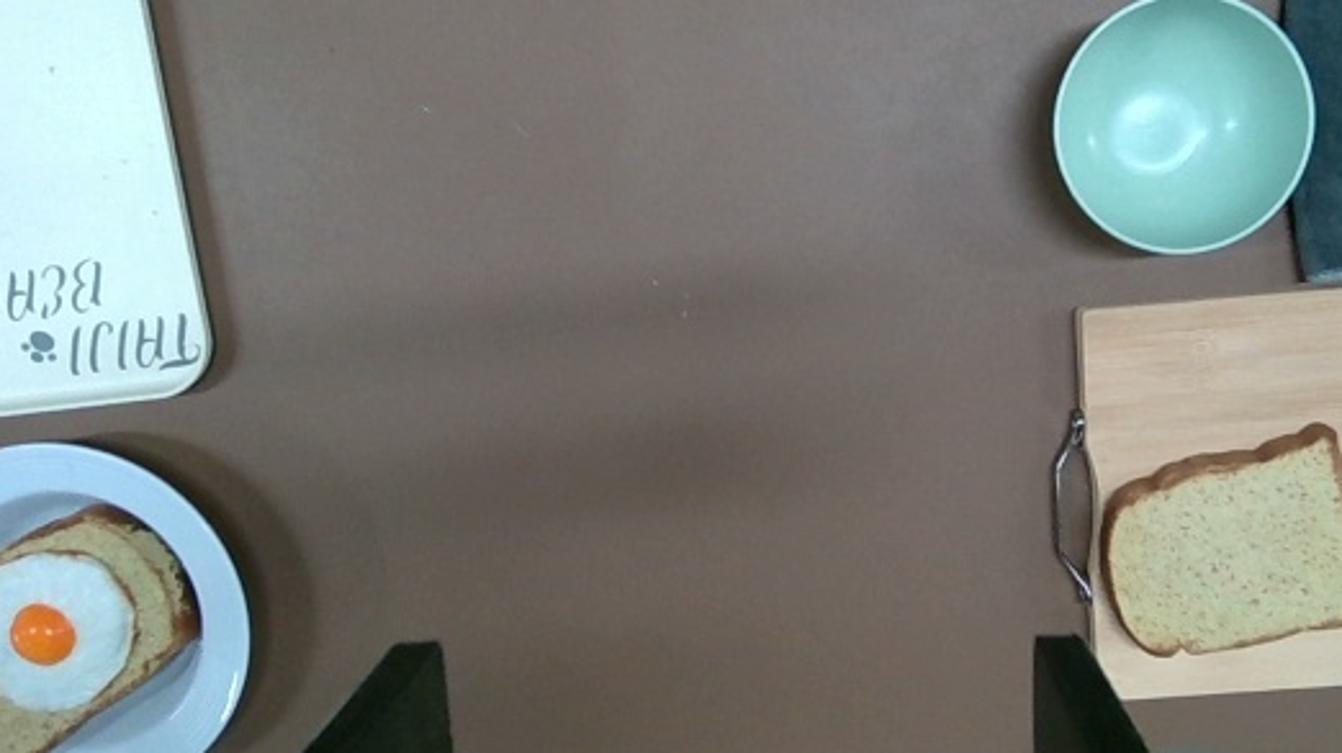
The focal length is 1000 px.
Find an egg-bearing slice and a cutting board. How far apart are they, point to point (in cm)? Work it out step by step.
Egg-bearing slice: pixel (57, 615), depth ≈ 54.3 cm
Cutting board: pixel (1194, 376), depth ≈ 56.4 cm
Gap in the image plane ≈ 64.6 cm
Depth gap = 56.4 − 54.3 = 2.1 cm
Total distance = √(gap in the image plane² + depth gap²) = √(64.6² + 2.1²) = 64.6 cm
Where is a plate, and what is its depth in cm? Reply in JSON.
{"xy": [160, 731], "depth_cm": 58.9}
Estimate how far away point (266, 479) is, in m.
0.595
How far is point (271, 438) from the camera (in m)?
0.591
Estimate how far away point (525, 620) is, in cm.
60.1
